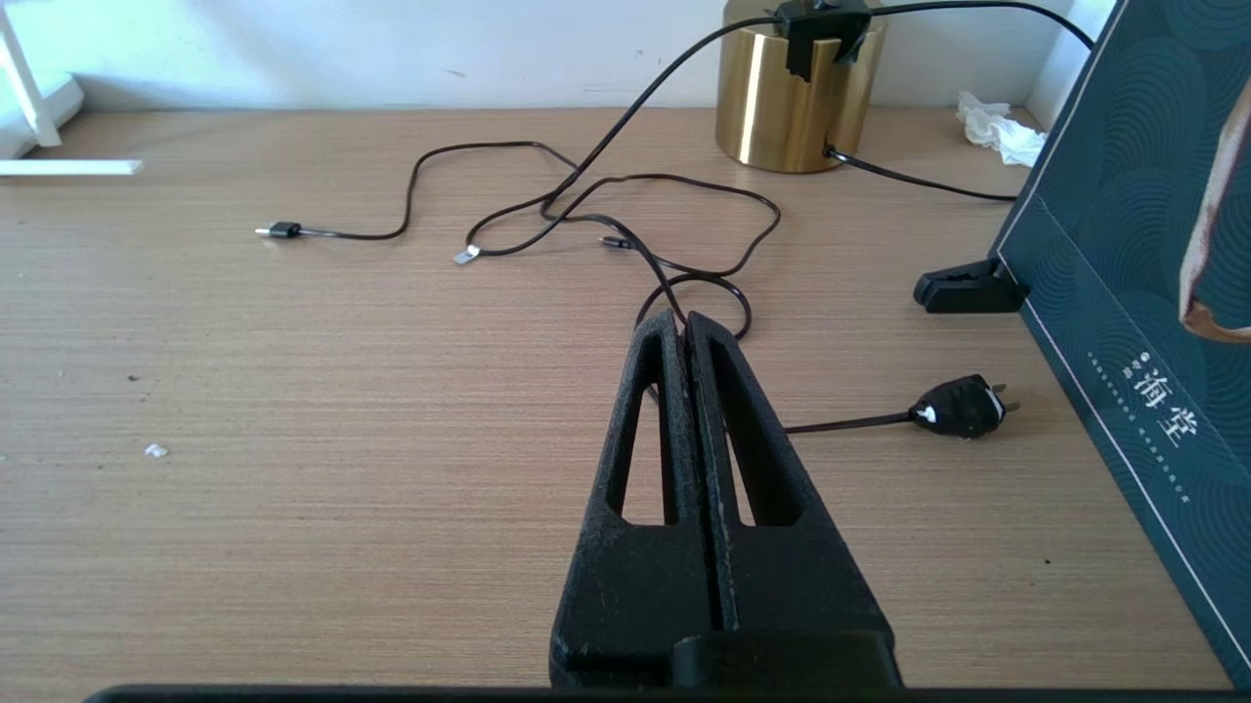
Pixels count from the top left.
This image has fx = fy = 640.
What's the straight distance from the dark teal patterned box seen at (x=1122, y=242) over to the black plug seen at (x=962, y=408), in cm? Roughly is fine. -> Around 11 cm.
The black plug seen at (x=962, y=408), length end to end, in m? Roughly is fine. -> 0.05 m.
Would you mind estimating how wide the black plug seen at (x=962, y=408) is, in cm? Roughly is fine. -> Something like 3 cm.
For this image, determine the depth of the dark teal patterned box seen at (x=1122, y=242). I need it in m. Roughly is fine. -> The dark teal patterned box seen at (x=1122, y=242) sits about 0.32 m away.
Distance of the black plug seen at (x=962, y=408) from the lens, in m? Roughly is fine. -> 0.33 m from the camera.
